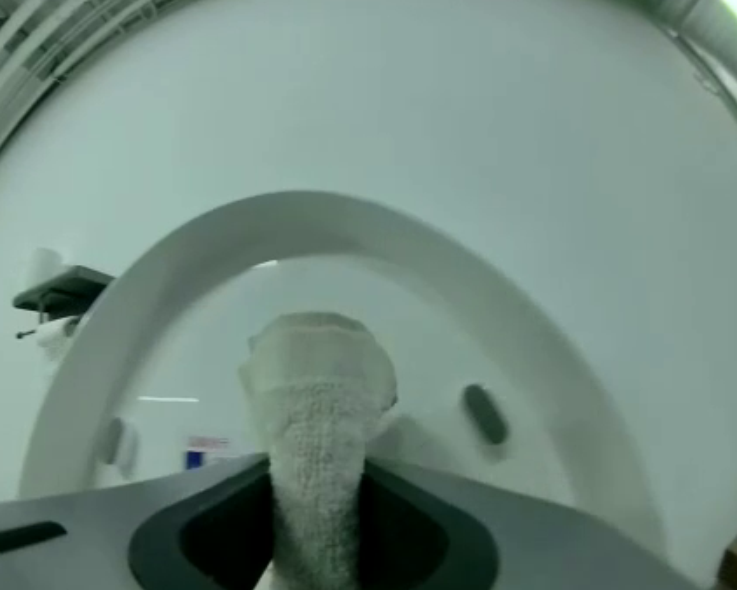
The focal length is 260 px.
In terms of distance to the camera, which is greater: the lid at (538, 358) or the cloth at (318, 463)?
Of the lid at (538, 358) and the cloth at (318, 463), the more distant from the viewpoint is the lid.
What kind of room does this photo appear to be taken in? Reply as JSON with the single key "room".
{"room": "bathroom"}
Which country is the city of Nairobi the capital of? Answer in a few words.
Kenya
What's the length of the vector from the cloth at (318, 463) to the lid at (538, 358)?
The straight-line distance between the cloth at (318, 463) and the lid at (538, 358) is 135 mm.
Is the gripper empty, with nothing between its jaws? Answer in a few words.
No, it holds something white.
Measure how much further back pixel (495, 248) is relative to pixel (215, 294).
The distance from the camera to pixel (495, 248) exceeds that to pixel (215, 294) by 152 mm.
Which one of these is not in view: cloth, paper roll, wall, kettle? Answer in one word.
Kettle
